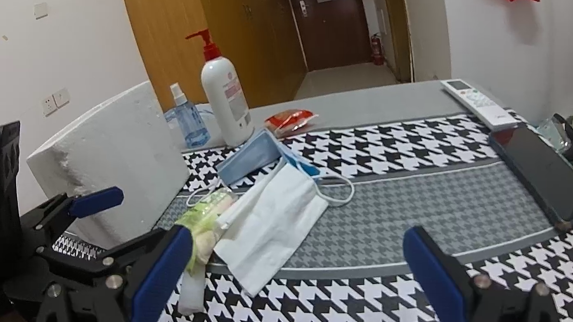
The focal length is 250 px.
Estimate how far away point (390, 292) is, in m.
0.151
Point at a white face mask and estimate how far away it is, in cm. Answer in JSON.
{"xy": [263, 228], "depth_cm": 20.5}
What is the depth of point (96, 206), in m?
0.172
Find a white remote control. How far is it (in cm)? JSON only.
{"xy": [497, 118], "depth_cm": 25.7}
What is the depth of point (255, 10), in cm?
196.3
